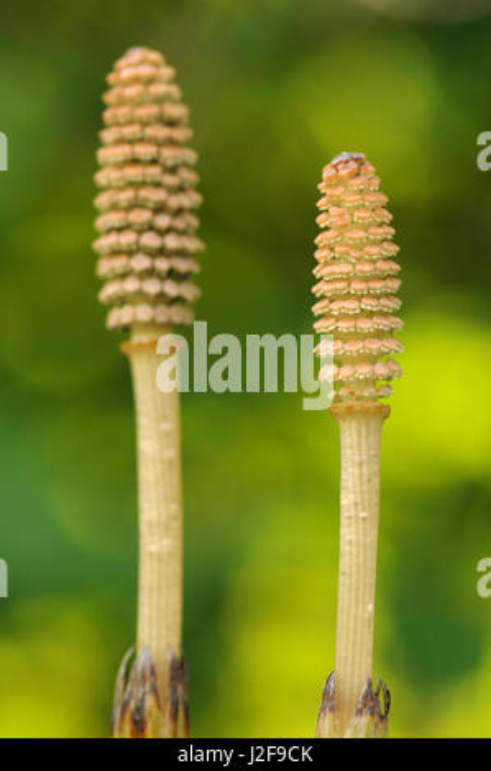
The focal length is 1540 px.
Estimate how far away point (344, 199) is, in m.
0.154
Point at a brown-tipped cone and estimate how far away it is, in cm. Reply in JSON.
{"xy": [146, 196], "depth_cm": 15.0}
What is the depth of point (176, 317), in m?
0.155
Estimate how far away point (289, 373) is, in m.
0.212
